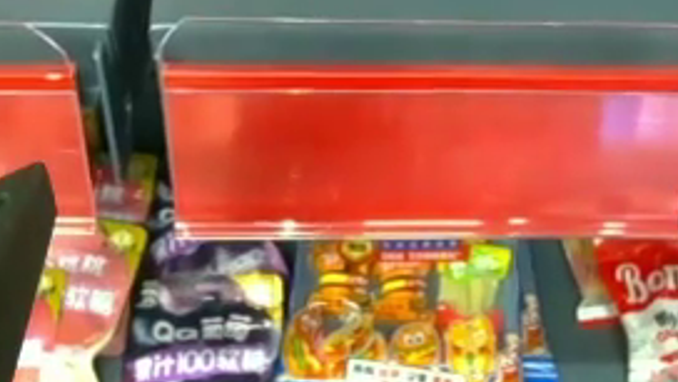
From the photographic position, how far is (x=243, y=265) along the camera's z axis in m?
0.57

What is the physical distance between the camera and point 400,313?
530 millimetres

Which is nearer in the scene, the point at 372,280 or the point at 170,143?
the point at 170,143

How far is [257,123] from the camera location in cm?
17.3

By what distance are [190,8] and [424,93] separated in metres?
0.05

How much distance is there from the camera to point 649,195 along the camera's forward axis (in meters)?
0.18

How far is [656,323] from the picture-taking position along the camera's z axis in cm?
54.4

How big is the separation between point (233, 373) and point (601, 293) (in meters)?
0.26

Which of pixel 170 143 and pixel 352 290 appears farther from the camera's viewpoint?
pixel 352 290

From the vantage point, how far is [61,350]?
0.53 meters

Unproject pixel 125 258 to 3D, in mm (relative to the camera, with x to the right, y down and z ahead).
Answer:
(-150, 48, 570)

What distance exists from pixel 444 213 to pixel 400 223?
0.01 meters

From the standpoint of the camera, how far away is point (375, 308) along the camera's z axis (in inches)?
20.94

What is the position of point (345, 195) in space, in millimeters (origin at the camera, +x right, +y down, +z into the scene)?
(1, 1, 182)

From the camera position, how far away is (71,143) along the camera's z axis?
0.577 feet

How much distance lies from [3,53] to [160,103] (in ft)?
0.11

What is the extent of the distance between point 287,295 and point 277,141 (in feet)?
1.27

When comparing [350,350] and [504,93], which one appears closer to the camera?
[504,93]

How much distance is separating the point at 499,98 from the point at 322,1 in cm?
4.3

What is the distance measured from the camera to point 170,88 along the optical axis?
16.9 cm

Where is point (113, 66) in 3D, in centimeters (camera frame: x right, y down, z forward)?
(-4.9, -2.7, 17.8)
